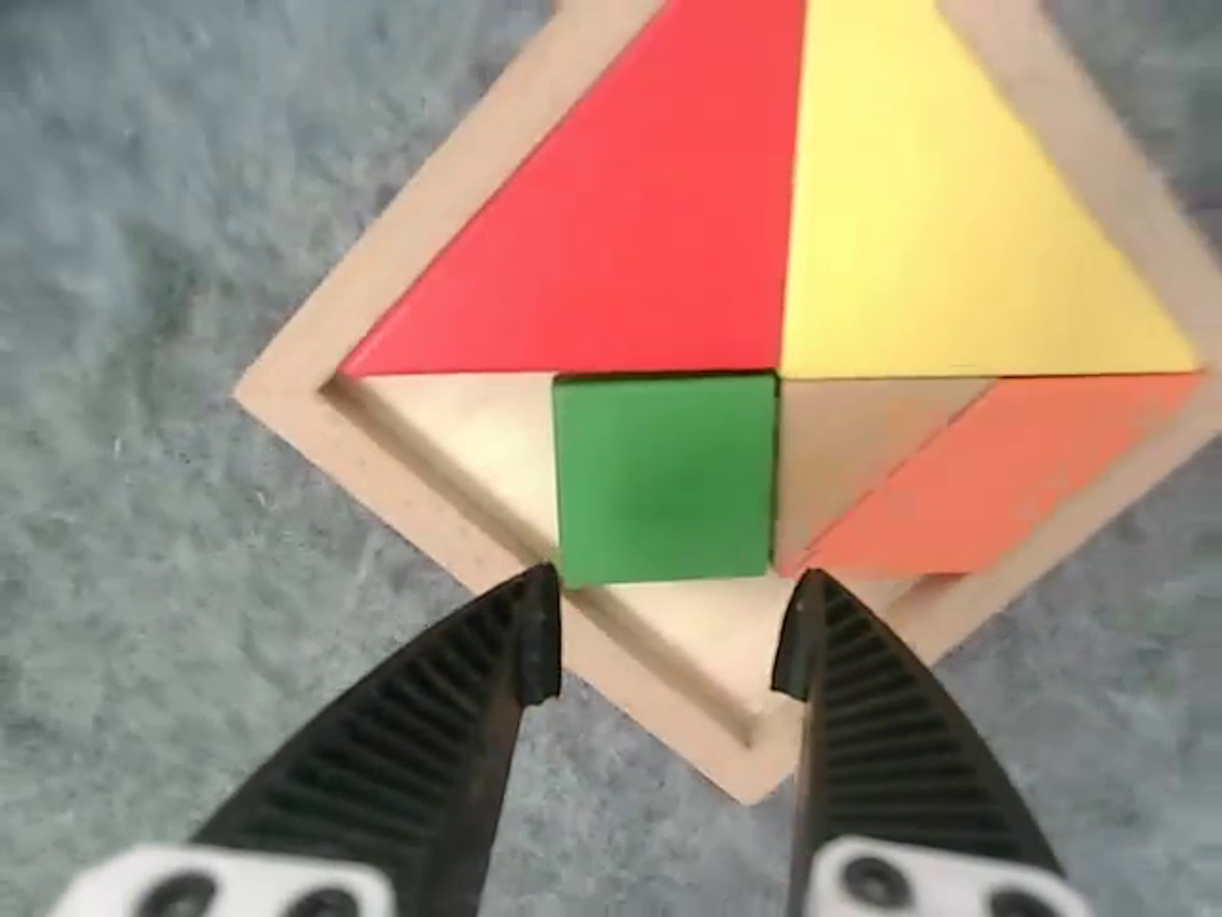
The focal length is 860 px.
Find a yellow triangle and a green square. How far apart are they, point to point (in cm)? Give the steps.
Yellow triangle: at (955, 213), depth ≈ 12.9 cm
Green square: at (667, 480), depth ≈ 14.2 cm
Difference across the image ≈ 5.9 cm
Depth difference = 14.2 − 12.9 = 1.3 cm
Straight-line distance = √(difference across the image² + depth difference²) = √(5.9² + 1.3²) = 6.0 cm
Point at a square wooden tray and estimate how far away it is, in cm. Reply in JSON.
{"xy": [308, 405], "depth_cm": 13.6}
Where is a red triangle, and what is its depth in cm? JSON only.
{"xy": [631, 213], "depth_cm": 12.7}
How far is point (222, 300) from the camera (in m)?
0.14
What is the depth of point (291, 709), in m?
0.16
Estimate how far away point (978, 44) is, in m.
0.12
